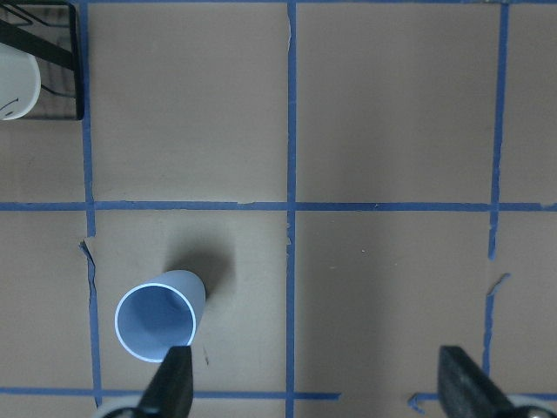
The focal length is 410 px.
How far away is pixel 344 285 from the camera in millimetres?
499

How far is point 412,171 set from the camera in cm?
48.1

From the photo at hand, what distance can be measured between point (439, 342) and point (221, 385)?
0.279m

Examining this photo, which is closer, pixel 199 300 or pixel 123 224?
pixel 199 300

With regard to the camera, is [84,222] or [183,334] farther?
[84,222]

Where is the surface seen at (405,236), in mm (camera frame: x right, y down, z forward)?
(144, 33, 490)

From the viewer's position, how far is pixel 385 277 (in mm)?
497

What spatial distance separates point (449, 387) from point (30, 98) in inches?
17.25

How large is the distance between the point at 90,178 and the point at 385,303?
388mm

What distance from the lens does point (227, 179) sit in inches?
19.10

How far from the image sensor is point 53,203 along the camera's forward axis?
0.490 metres

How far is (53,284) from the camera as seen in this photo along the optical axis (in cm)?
50.4

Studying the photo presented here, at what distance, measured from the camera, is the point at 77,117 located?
474mm

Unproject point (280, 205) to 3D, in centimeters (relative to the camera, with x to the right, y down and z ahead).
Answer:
(-0.6, -0.5, 48.8)

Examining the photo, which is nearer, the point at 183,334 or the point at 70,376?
the point at 183,334

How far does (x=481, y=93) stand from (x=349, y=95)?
15.2cm

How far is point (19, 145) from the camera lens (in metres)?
0.481

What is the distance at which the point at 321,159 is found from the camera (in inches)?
18.93

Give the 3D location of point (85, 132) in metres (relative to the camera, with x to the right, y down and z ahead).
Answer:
(-0.236, -0.090, 0.479)

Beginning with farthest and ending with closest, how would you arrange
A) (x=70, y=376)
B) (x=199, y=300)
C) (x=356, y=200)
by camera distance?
(x=70, y=376) → (x=356, y=200) → (x=199, y=300)

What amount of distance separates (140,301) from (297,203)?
8.24 inches

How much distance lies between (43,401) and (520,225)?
637 millimetres

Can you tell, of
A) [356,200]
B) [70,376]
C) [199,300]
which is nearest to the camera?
[199,300]
